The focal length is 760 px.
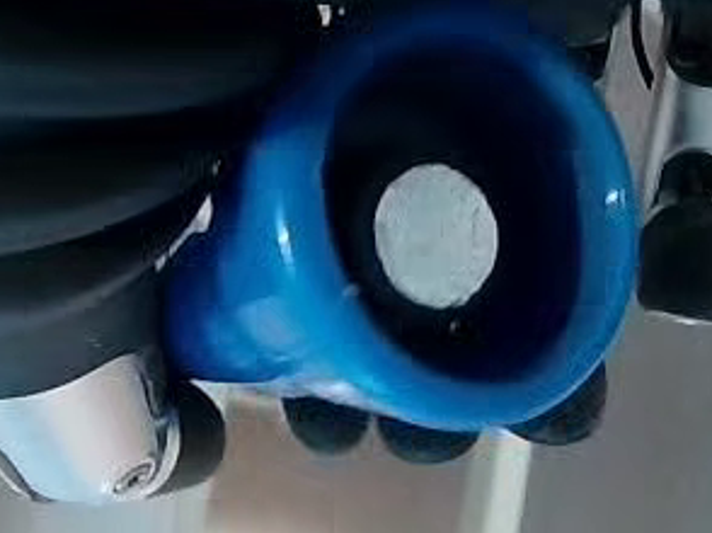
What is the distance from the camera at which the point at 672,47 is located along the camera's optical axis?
122 mm

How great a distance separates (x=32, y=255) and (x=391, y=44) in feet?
0.100

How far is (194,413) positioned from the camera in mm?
86

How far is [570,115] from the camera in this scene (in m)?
0.051

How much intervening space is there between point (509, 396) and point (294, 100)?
23 millimetres

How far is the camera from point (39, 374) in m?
0.074

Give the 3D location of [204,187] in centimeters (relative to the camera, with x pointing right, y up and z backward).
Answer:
(-1.0, 0.5, -5.7)

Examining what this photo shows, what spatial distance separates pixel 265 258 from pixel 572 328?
0.86 inches

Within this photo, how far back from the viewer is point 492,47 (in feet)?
0.173

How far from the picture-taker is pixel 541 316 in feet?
0.183

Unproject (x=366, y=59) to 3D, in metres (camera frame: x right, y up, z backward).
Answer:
(0.001, 0.013, -0.051)

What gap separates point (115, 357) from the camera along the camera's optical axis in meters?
0.077

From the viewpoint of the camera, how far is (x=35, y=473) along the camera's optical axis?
0.082 metres

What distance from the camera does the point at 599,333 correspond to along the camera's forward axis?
0.054 meters

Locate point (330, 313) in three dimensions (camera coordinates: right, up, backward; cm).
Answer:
(-0.1, -0.3, -4.7)
